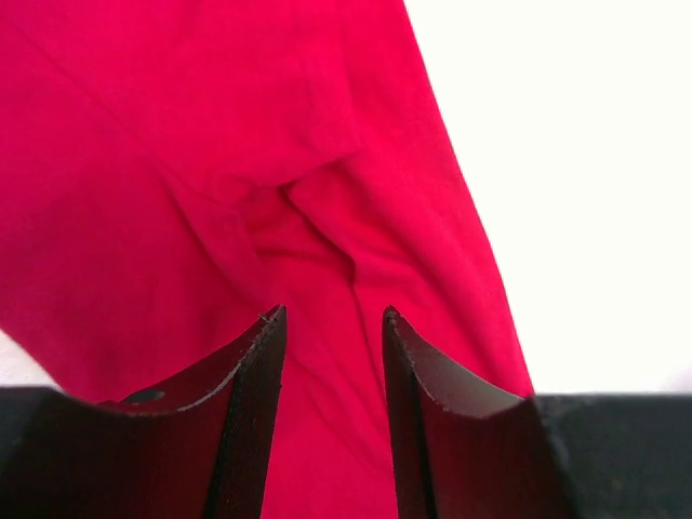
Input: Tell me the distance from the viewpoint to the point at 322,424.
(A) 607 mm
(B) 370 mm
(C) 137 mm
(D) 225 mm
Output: D
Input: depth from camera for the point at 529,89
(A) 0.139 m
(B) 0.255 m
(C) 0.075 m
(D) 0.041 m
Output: B
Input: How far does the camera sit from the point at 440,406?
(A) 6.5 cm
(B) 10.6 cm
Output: A
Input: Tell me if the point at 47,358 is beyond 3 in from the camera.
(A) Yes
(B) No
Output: A
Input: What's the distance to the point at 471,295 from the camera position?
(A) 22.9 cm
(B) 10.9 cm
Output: A
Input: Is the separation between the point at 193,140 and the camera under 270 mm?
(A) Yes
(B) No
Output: A
